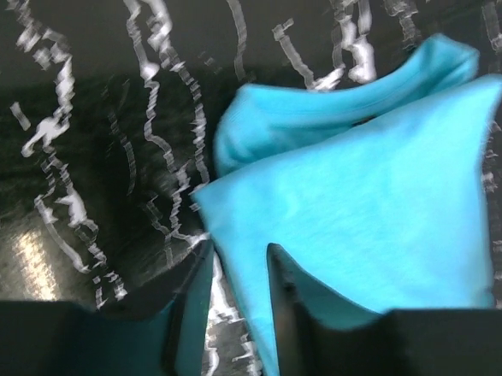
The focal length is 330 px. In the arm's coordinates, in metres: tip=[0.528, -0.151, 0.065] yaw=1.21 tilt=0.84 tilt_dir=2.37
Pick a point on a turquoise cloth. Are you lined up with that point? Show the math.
Turquoise cloth: at (375, 202)
Going straight down, the gripper lands at: (212, 236)
Offset right in the picture: about 0.097 m
Offset up in the picture: about 0.017 m
Picture right, in the arm's axes = (cos(yaw), sin(yaw)) = (cos(1.21), sin(1.21)) = (0.353, 0.936)
Picture up, in the arm's axes = (-sin(yaw), cos(yaw)) = (-0.936, 0.353)
Move = offset right * picture right + offset up * picture up = 0.097 * (0.353, 0.936) + 0.017 * (-0.936, 0.353) = (0.018, 0.097) m
New position = tip + move = (0.528, -0.151) + (0.018, 0.097) = (0.546, -0.054) m
Distance to move = sqrt(0.018^2 + 0.097^2) = 0.099 m
Lined up (within 0.02 m)? 0.099 >= 0.02, so no
